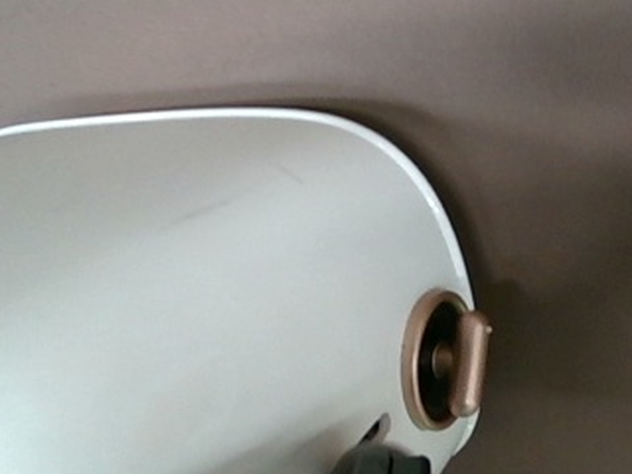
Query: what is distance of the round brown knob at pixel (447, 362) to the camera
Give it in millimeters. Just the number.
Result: 211
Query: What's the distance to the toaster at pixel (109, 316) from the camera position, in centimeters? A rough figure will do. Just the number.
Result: 15
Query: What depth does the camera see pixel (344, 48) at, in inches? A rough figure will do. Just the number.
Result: 9
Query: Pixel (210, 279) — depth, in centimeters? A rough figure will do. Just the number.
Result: 17
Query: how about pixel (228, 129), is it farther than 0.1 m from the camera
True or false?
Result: True
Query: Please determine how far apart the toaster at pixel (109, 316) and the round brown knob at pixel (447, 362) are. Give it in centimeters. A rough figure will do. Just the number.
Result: 10
